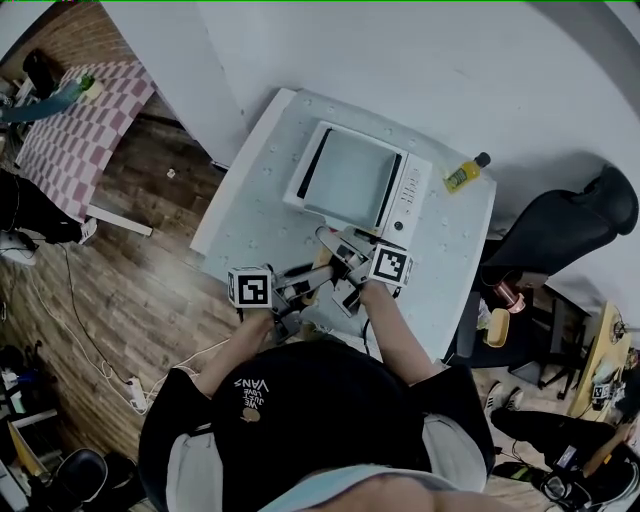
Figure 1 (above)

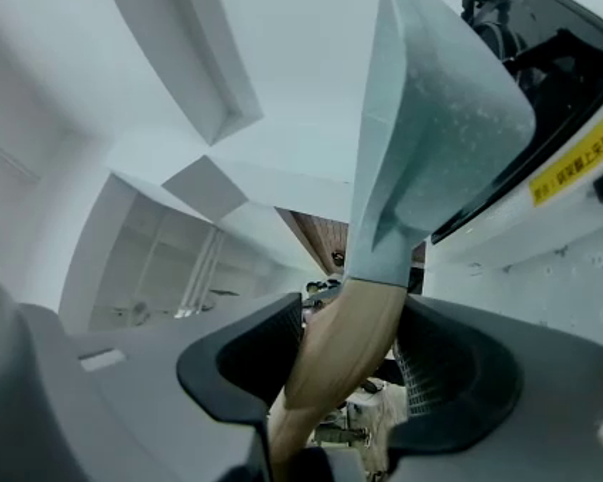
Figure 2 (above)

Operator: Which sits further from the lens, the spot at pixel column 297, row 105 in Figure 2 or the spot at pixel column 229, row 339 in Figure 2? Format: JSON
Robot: {"answer": "spot at pixel column 297, row 105 in Figure 2"}
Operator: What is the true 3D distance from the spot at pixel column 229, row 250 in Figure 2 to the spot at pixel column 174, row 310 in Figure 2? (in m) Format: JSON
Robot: {"answer_m": 1.294}
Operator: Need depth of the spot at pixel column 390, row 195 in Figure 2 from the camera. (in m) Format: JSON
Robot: {"answer_m": 0.071}
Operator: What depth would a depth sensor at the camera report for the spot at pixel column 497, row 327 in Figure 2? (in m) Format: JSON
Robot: {"answer_m": 0.059}
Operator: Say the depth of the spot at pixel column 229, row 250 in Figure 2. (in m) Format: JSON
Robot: {"answer_m": 3.809}
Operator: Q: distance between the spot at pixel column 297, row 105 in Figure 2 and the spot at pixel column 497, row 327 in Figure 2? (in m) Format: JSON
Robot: {"answer_m": 0.685}
